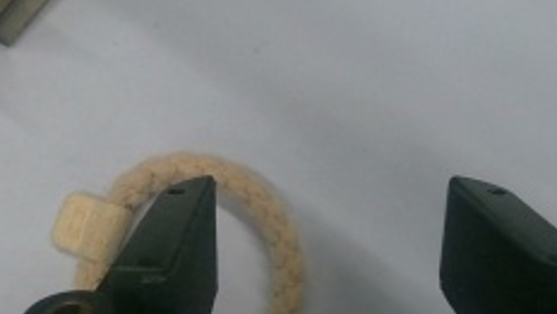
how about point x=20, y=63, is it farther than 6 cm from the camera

yes

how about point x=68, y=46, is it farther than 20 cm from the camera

no

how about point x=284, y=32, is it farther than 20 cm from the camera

no

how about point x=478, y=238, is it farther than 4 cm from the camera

yes

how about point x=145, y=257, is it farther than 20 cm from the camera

no

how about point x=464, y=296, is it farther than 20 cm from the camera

no

